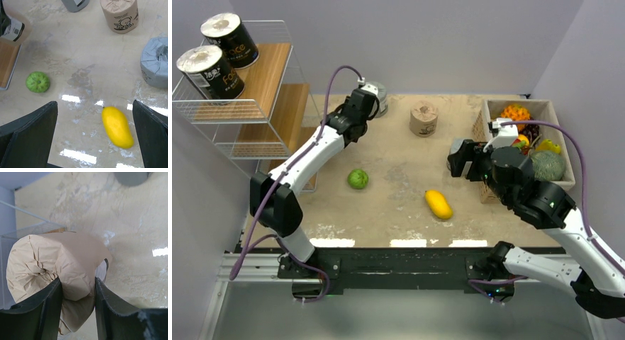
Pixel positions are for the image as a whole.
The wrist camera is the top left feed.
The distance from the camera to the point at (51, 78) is 57.7 centimeters.
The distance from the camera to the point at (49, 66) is 59.8 centimeters.
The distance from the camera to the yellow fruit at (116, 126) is 39.2 centimeters.
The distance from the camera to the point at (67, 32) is 61.8 centimeters.
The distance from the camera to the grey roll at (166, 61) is 33.5 centimeters.
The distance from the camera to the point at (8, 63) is 66.0 centimeters.
